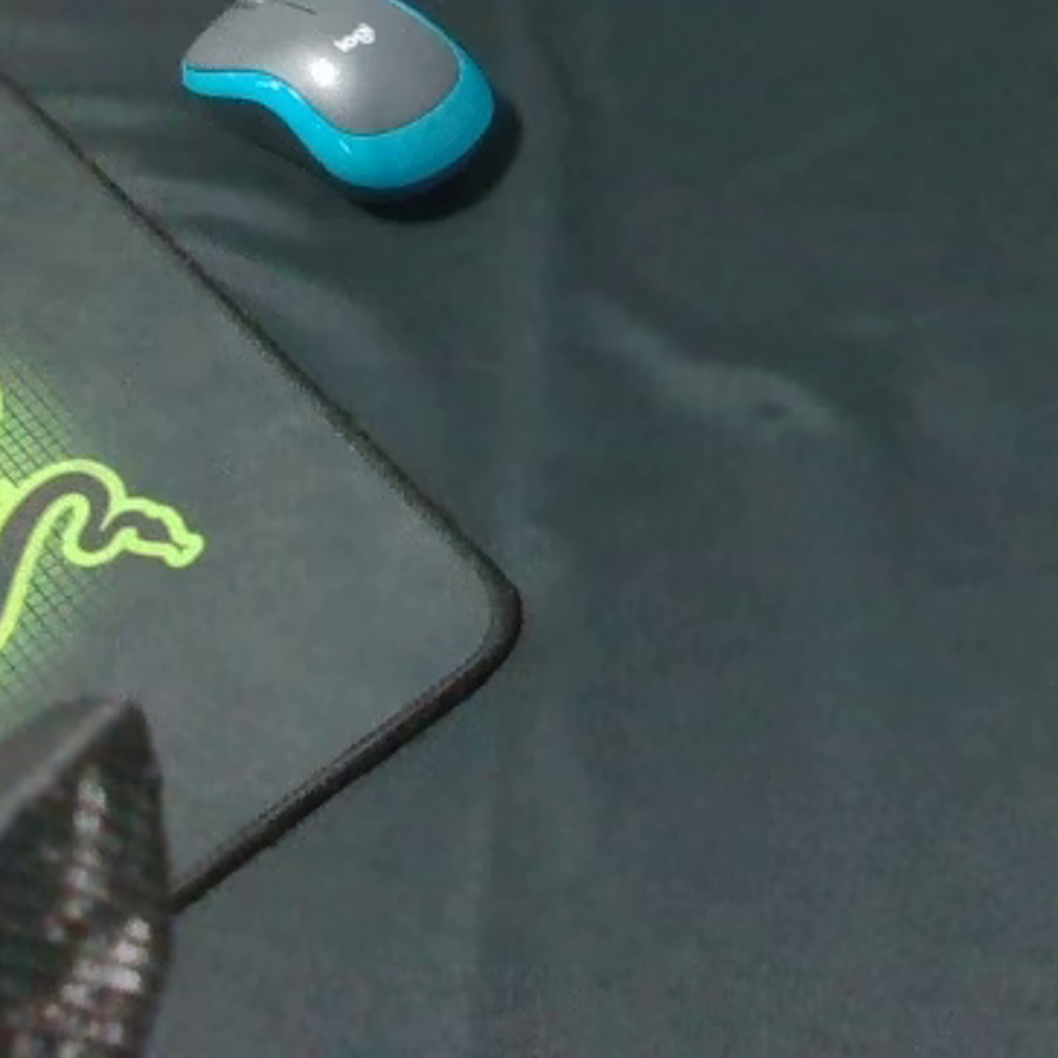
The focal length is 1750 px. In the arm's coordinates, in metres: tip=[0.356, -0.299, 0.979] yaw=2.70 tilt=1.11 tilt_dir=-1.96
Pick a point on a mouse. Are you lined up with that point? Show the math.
Mouse: pixel (373, 97)
Going straight down, the gripper lands: below the image
Error right in the image ≈ -0.127 m
Error up in the image ≈ 0.303 m
Image right, in the arm's axes = (cos(yaw), sin(yaw)) = (cos(2.70), sin(2.70)) = (-0.904, 0.427)
Image up, in the arm's axes = (-sin(yaw), cos(yaw)) = (-0.427, -0.904)
Move = error right × image right + error up × image up = -0.127 × (-0.904, 0.427) + 0.303 × (-0.427, -0.904) = (-0.015, -0.328) m
Target = tip + move = (0.356, -0.299) + (-0.015, -0.328) = (0.341, -0.627) m
Length of the move = √((-0.015)² + (-0.328)²) = 0.328 m
Lined up (within 0.02 m)? 0.328 ≥ 0.02, so no
